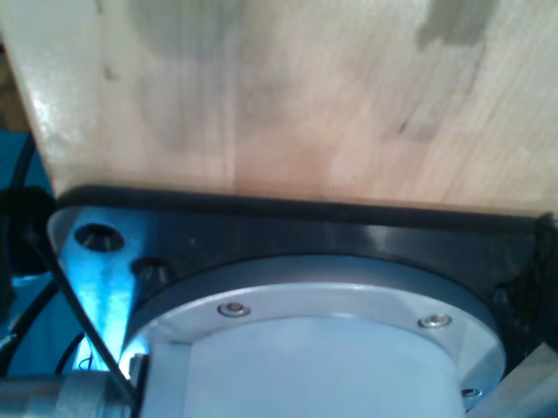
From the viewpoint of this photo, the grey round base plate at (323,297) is 13 centimetres away.
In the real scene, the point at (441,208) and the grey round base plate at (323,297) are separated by 4 centimetres, point to point.
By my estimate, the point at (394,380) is 13 centimetres from the camera.
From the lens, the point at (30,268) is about 14 centimetres away.
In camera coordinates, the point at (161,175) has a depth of 12 centimetres.
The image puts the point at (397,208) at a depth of 13 centimetres.
